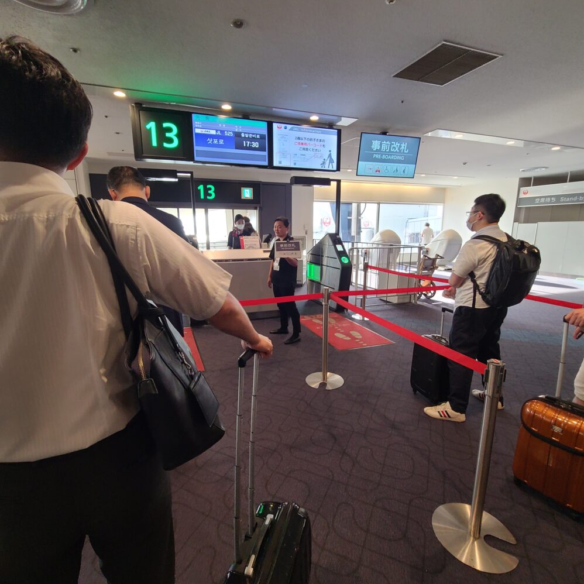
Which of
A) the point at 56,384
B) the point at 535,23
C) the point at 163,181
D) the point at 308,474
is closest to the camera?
the point at 56,384

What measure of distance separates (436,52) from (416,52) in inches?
7.4

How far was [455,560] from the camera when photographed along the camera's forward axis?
61.7 inches

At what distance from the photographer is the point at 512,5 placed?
2390mm

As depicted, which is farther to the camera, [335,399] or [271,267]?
[271,267]

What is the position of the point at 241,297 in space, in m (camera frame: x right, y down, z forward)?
(-0.88, 0.10, 5.51)

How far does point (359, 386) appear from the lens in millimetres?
3204

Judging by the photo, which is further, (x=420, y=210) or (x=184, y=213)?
(x=420, y=210)

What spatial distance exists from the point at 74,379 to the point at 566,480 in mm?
2391

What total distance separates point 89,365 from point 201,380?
25cm

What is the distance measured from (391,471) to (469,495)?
1.50 feet

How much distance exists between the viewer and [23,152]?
0.65m

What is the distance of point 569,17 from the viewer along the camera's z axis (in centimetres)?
253

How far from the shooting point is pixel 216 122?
4.18 m

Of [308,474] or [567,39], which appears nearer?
[308,474]

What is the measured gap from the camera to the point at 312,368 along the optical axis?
3592mm

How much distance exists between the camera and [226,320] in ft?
2.90

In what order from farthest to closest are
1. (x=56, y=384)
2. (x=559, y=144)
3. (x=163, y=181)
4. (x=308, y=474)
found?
1. (x=163, y=181)
2. (x=559, y=144)
3. (x=308, y=474)
4. (x=56, y=384)

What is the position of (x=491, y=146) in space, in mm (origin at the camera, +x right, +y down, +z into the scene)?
(4269, -3116, 6832)

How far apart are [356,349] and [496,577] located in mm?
2752

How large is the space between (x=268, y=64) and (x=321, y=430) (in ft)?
11.7

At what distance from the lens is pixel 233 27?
8.66ft

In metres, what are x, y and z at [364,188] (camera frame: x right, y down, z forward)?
(2.96, -4.24, 13.04)
